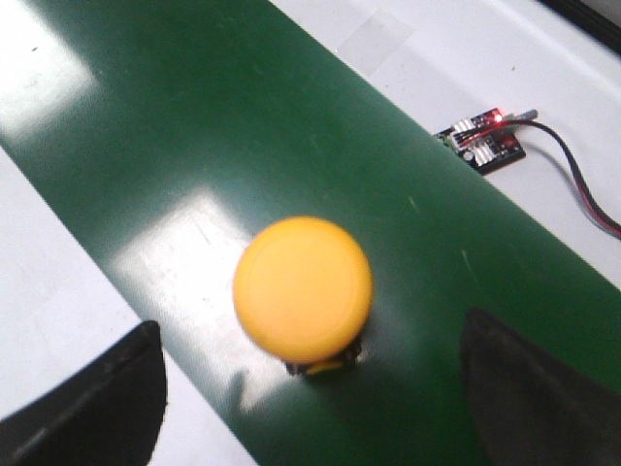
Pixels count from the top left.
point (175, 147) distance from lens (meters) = 0.228
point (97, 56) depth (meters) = 0.247
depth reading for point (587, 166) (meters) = 0.279
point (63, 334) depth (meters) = 0.275
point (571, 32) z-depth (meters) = 0.310
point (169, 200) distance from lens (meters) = 0.219
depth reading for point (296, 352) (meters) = 0.133
